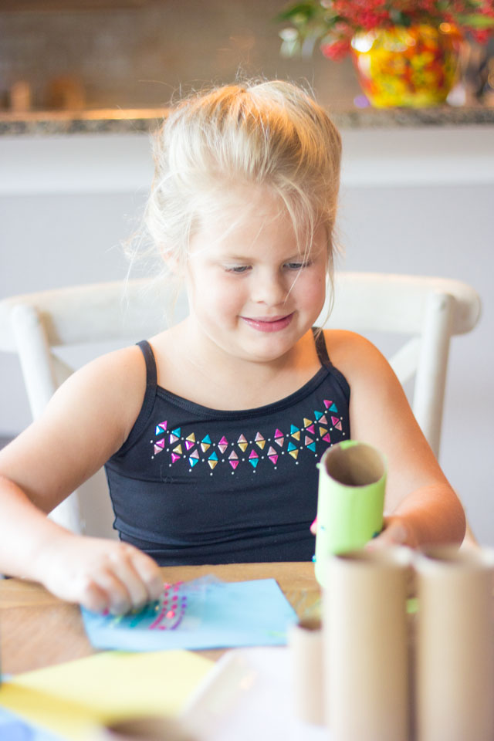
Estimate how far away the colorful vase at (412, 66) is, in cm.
159.9
